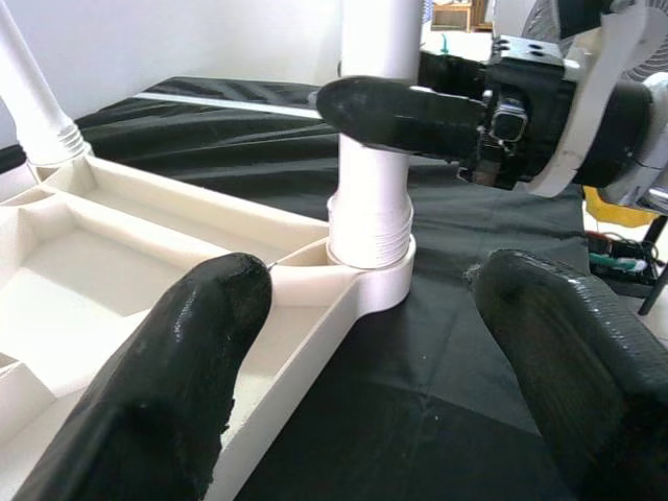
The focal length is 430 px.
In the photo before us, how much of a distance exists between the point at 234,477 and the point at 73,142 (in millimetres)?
325

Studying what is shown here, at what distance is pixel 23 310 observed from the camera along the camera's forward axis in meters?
0.288

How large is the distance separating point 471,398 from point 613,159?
0.137 m

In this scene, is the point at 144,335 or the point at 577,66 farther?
the point at 577,66

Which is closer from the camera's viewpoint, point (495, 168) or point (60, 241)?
point (495, 168)

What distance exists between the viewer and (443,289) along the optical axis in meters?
0.301

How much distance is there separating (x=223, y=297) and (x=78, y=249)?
320 mm

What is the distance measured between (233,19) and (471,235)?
2.397ft

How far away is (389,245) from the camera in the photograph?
0.848 ft

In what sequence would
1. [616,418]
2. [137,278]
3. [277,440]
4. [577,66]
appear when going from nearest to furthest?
[616,418] < [577,66] < [277,440] < [137,278]

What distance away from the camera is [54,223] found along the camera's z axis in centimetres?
35.4

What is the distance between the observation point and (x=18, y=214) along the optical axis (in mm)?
333

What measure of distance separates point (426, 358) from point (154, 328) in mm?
212

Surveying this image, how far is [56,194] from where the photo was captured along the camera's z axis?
35.2 centimetres

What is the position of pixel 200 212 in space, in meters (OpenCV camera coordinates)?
(-0.113, -0.033, 0.348)

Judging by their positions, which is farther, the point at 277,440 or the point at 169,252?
the point at 169,252

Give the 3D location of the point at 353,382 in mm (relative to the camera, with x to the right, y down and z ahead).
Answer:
(8, 74, 244)

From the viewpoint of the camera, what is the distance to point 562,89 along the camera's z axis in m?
0.156

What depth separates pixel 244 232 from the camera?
334mm

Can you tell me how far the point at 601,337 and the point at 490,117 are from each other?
12.0 centimetres

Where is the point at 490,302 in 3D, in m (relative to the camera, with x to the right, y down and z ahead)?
(0.033, 0.011, 0.092)

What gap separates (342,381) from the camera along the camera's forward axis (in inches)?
9.62

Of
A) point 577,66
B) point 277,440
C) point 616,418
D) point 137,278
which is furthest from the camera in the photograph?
point 137,278
